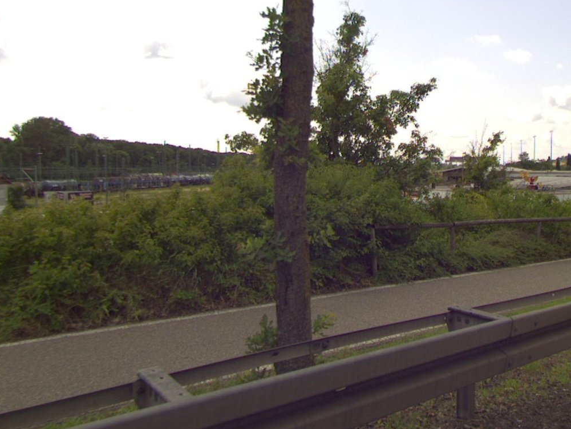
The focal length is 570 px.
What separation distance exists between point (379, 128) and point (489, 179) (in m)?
10.7

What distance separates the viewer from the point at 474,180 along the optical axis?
21973 millimetres

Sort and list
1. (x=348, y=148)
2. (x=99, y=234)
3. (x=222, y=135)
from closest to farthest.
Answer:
(x=99, y=234) → (x=348, y=148) → (x=222, y=135)

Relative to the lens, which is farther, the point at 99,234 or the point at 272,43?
the point at 99,234

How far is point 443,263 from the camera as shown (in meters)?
9.33

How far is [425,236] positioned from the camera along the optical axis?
9157 mm

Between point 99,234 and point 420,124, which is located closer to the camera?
point 99,234

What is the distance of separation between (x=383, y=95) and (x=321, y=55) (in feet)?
24.6

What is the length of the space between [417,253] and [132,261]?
4.52 metres

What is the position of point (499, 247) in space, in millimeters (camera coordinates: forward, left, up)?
(10276, -3974, -583)

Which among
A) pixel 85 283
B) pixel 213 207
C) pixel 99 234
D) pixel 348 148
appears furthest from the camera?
pixel 348 148

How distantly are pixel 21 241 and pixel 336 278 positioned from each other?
154 inches

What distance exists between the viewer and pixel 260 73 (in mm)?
3456

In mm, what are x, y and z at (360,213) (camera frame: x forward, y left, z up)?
(8012, -1084, 9)

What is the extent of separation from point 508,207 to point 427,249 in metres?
3.79

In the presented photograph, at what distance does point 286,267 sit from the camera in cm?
743

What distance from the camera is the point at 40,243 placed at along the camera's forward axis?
5.87 meters

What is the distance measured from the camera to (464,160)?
71.1 ft

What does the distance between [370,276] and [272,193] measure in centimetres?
187

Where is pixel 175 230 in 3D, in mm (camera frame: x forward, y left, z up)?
(6492, 1227, -169)

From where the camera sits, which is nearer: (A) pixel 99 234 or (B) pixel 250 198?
(A) pixel 99 234

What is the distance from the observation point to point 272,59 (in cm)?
342

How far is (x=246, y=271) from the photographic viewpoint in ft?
22.9
